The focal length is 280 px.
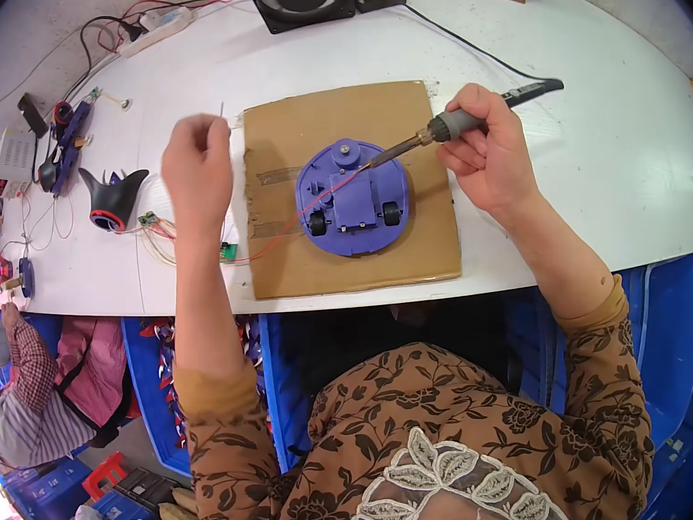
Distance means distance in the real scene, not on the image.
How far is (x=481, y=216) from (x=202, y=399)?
34.1 cm

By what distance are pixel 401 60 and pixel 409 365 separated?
15.40 inches

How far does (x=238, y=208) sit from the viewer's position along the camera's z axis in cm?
29.0

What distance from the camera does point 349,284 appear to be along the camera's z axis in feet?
0.925

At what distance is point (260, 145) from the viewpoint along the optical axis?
0.931 feet

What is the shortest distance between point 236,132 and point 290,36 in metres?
0.157

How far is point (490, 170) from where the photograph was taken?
19.2cm

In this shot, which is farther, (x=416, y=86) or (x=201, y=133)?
(x=416, y=86)

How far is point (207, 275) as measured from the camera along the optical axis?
21.6 centimetres

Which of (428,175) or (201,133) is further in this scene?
(428,175)

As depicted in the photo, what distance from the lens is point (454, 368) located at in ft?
1.144

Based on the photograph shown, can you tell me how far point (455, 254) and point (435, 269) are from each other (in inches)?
1.02

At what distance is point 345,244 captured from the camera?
0.870 feet

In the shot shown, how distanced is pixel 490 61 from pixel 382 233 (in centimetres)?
28.8

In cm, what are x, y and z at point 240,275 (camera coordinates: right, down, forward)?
(-11.7, 1.7, 29.3)

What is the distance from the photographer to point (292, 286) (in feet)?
0.944

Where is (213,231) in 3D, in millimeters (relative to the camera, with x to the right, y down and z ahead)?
(-109, -24, 210)

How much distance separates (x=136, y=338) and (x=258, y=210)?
52.6 centimetres

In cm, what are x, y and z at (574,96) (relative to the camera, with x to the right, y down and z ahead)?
(33.8, -24.4, 25.0)

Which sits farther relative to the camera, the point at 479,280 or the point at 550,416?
the point at 479,280

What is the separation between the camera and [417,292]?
0.279m
